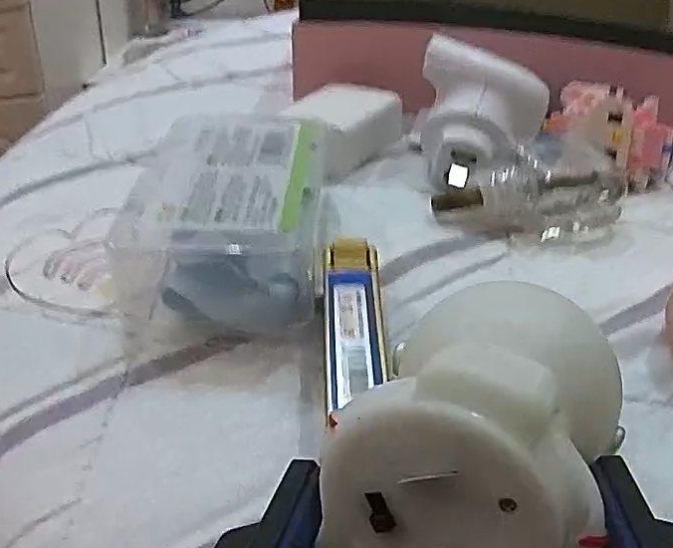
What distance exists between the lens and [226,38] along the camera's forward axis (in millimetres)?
405

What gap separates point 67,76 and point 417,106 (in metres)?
1.044

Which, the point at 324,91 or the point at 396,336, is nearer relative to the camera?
the point at 396,336

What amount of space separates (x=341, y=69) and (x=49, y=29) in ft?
3.188

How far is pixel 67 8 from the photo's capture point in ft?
3.440

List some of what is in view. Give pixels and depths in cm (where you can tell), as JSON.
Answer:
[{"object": "blue-and-gold pack", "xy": [351, 327], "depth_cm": 15.8}, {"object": "white round-headed figurine", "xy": [486, 436], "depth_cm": 8.3}, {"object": "clear packet", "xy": [227, 217]}, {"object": "white spray bottle", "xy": [476, 108], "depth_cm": 23.1}]

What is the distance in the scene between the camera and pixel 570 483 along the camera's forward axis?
0.276ft

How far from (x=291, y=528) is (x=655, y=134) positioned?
0.235 meters

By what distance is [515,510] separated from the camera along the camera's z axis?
0.273 ft

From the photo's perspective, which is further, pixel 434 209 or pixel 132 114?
pixel 132 114

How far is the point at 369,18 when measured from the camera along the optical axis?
279 millimetres

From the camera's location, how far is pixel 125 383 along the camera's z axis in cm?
16.4

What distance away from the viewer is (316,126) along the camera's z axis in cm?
21.8

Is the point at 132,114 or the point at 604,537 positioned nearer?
the point at 604,537

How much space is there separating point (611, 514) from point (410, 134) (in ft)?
0.736

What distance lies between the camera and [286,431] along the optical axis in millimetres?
150

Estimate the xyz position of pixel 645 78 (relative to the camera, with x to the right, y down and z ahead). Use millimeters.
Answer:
(154, -104, 275)

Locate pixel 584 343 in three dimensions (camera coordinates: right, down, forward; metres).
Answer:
(0.049, 0.014, 0.114)
